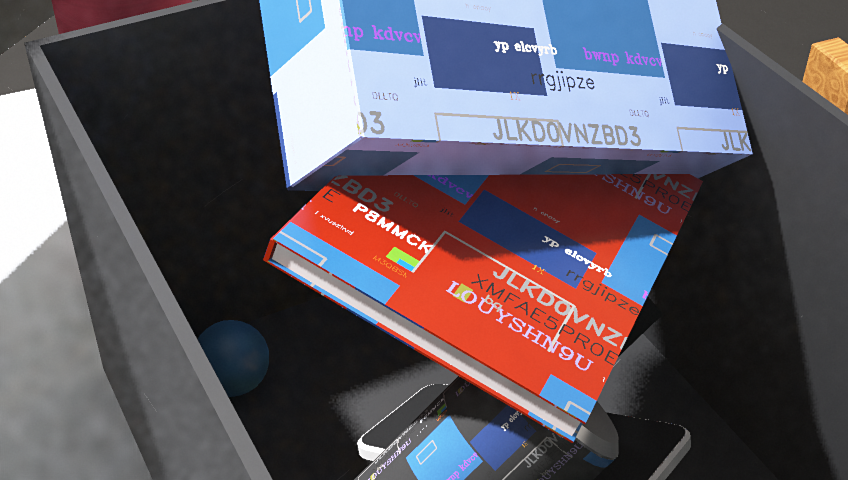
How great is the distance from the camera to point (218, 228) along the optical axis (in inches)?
26.57

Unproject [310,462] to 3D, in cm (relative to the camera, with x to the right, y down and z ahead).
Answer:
(-6.1, 12.0, 64.9)

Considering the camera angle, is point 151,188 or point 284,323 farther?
point 284,323

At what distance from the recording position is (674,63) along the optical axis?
21.66 inches

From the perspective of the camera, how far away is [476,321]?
44.7 centimetres

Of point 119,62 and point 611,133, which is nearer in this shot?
point 611,133

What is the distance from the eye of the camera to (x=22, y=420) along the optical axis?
67.4 cm

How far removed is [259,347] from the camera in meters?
0.668

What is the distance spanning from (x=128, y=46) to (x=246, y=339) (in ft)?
0.574

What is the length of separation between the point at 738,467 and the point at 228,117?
329 mm

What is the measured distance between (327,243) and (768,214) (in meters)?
0.240

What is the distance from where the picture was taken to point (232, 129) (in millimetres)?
639

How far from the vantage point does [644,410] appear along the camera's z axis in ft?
2.226

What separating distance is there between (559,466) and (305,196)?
28.9cm

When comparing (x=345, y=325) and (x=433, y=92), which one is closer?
(x=433, y=92)

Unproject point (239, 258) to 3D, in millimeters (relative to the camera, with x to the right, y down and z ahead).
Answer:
(-106, 11, 696)

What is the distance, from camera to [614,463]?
522 millimetres

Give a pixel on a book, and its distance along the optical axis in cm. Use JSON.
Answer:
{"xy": [495, 272], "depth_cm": 47.3}
